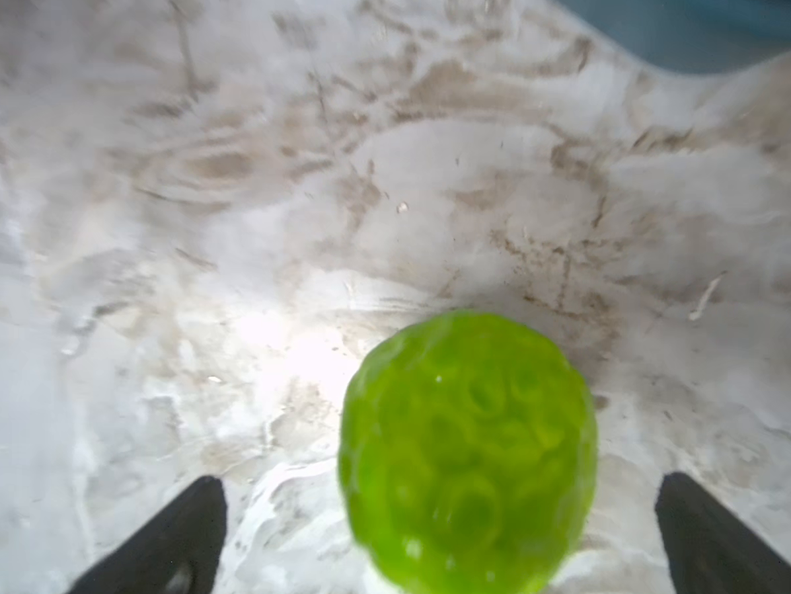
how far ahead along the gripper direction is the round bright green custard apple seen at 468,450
Around 7 mm forward.

